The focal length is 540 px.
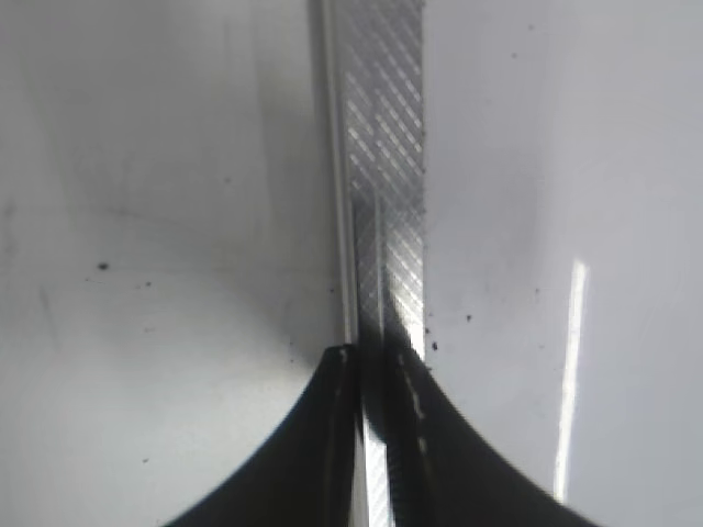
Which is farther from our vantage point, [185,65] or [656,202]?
[656,202]

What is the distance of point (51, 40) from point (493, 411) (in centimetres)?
12.8

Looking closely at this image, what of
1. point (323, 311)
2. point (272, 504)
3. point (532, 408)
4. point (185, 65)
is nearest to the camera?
point (272, 504)

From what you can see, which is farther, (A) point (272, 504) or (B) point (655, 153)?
(B) point (655, 153)

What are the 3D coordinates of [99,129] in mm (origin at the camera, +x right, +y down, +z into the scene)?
(-47, -22, 102)

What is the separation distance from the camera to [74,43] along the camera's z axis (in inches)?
3.82

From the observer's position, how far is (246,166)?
0.110 m

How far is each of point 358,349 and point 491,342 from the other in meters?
0.036

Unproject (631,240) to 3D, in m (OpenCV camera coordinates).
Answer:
(0.069, -0.001, 0.134)

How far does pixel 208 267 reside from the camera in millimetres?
115

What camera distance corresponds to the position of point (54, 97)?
99mm

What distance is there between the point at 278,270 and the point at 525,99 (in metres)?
0.065

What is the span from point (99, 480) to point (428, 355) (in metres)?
0.081

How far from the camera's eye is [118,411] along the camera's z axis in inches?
4.73

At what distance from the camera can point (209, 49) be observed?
0.335 ft

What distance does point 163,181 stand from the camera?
10.7cm

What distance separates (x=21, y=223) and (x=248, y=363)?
54 millimetres

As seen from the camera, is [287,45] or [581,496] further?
[581,496]

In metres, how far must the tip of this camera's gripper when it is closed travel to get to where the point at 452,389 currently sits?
0.027

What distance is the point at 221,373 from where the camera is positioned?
12.3cm

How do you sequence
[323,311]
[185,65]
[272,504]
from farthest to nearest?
[323,311] > [185,65] > [272,504]

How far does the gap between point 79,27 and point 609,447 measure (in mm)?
165

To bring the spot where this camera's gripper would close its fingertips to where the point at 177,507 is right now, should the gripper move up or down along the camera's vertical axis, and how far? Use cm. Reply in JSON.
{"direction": "down", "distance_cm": 2.8}

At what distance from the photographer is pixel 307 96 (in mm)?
108

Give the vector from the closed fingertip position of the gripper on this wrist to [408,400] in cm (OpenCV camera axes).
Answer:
(0.7, -0.9, -2.8)

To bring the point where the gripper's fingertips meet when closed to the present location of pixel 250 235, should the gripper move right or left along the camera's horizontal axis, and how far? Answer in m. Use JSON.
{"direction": "left", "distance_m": 0.024}

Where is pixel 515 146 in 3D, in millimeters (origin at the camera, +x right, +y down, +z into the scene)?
(36, -22, 119)
